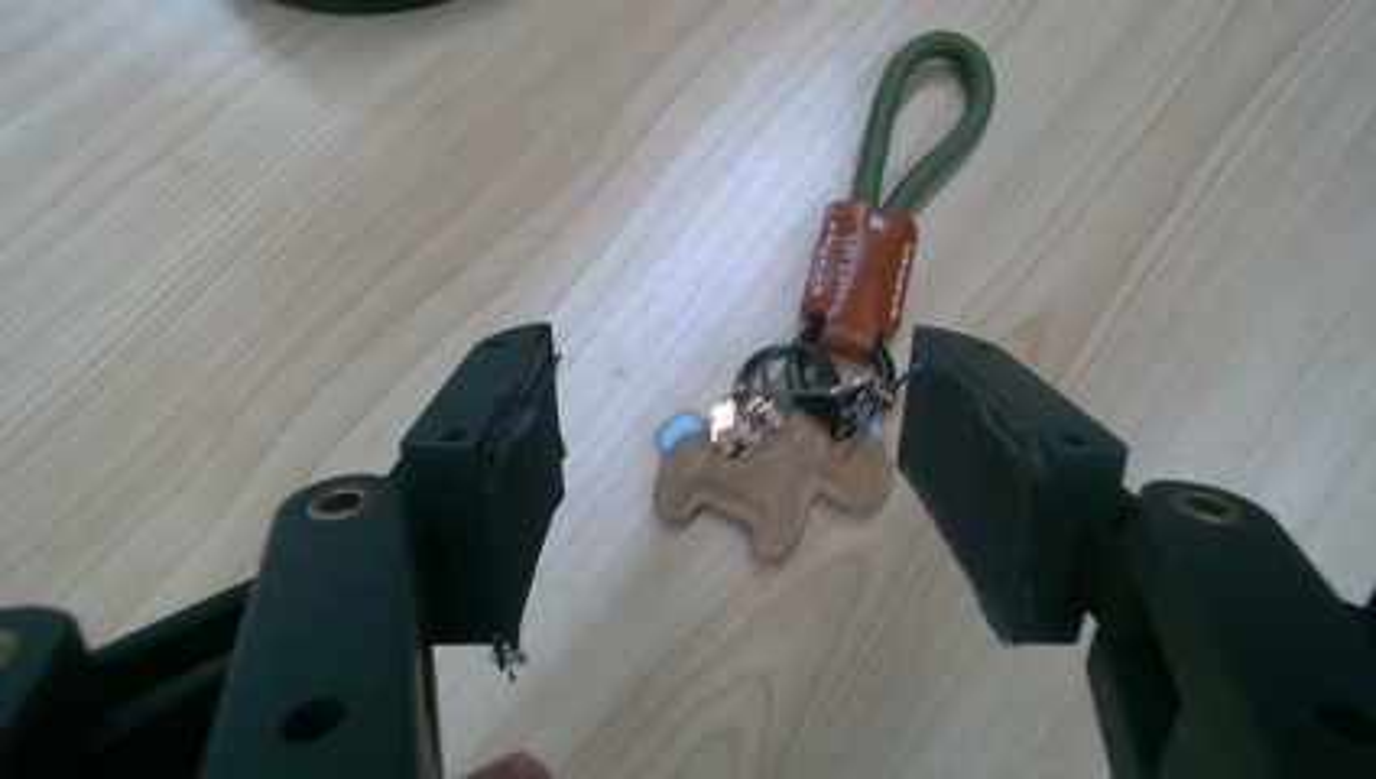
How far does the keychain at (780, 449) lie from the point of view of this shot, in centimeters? Around 17.7cm.
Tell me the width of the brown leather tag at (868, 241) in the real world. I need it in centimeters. Maybe 2.5cm.
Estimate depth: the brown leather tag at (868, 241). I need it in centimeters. Maybe 18.2cm.
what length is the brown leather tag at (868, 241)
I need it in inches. I'd put the brown leather tag at (868, 241) at 1.6in.
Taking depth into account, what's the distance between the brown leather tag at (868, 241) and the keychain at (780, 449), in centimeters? The distance is about 5.8cm.
